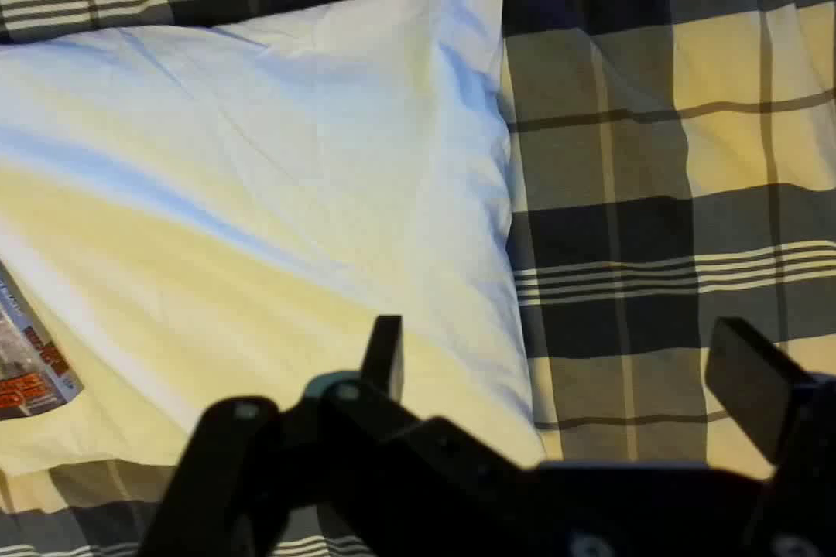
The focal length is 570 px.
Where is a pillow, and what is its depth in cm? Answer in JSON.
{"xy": [226, 184], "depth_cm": 46.1}
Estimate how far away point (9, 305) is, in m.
0.519
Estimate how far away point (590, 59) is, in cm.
47.8
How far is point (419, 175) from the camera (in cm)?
44.5
